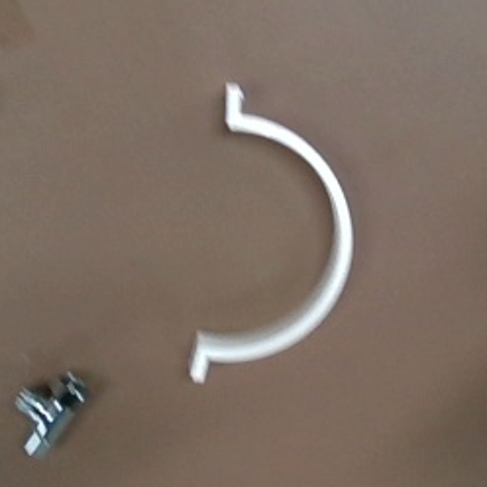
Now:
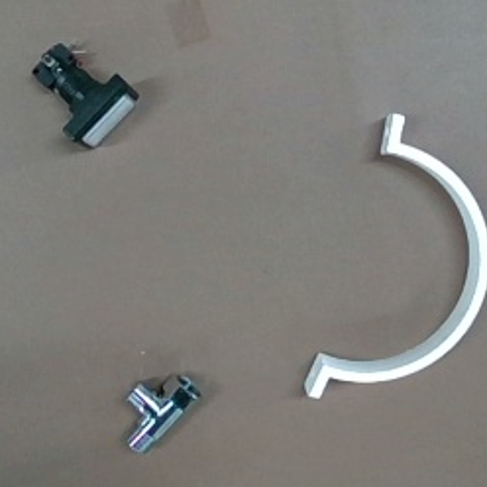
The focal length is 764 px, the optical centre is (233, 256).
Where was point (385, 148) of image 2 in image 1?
[229, 123]
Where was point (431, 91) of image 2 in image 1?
[267, 54]
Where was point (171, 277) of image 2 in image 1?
[39, 282]
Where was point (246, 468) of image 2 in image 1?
[146, 453]
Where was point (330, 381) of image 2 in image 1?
[212, 364]
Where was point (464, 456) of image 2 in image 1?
[358, 410]
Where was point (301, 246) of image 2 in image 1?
[162, 231]
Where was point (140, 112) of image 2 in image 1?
out of view
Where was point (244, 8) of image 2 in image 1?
out of view
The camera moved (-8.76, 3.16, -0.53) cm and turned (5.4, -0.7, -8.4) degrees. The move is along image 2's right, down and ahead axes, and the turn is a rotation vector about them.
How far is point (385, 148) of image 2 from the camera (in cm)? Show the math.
In image 1: (229, 123)
Lens distortion: small
Without the rotation = (229, 123) rotated by (-5.4, 0.7, 8.4) degrees = (252, 197)
Disparity in x = 252 - 385 = -133 px
Pixels from centre = 252 - 233 = 19 px
Depth = (focal length * move right - pixels from centre * move ahead) / disparity = (764 * (-8.76) - 19 * (-0.53)) / (-133) = (-6692.64 - (-10.07)) / (-133) = -6682.57 / (-133) = 50.2 cm
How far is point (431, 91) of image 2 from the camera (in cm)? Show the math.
In image 1: (267, 54)
Lens distortion: small
Without the rotation = (267, 54) rotated by (-5.4, 0.7, 8.4) degrees = (299, 137)
Disparity in x = 299 - 431 = -132 px
Pixels from centre = 299 - 233 = 66 px
Depth = (focal length * move right - pixels from centre * move ahead) / disparity = (764 * (-8.76) - 66 * (-0.53)) / (-132) = (-6692.64 - (-34.98)) / (-132) = -6657.66 / (-132) = 50.4 cm
